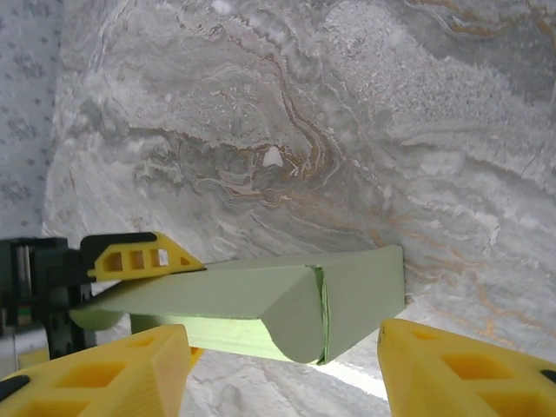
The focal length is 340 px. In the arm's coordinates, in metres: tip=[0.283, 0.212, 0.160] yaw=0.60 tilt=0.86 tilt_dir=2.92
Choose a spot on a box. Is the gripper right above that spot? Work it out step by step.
Box: at (261, 300)
Spot straight below the gripper: (429, 291)
Offset right in the image ~ -0.027 m
Offset up in the image ~ 0.006 m (measured in the arm's xy plane; from this camera angle, the point appears below the landing spot)
Image right, in the arm's axes = (cos(yaw), sin(yaw)) = (cos(0.60), sin(0.60)) = (0.825, 0.565)
Image up, in the arm's axes = (-sin(yaw), cos(yaw)) = (-0.565, 0.825)
Move = offset right * image right + offset up * image up = -0.027 * (0.825, 0.565) + 0.006 * (-0.565, 0.825) = (-0.026, -0.010) m
Target = tip + move = (0.283, 0.212) + (-0.026, -0.010) = (0.257, 0.202) m
Distance to move = sqrt((-0.026)**2 + (-0.010)**2) = 0.028 m
Lined up (within 0.02 m)? 0.028 >= 0.02, so no
